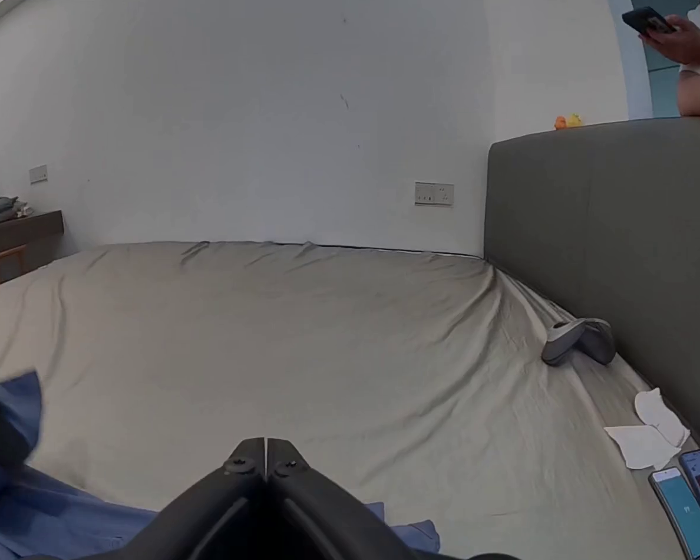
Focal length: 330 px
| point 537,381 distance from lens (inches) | 20.5 |
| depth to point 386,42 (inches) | 49.0 |
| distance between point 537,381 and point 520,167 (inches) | 32.8 |
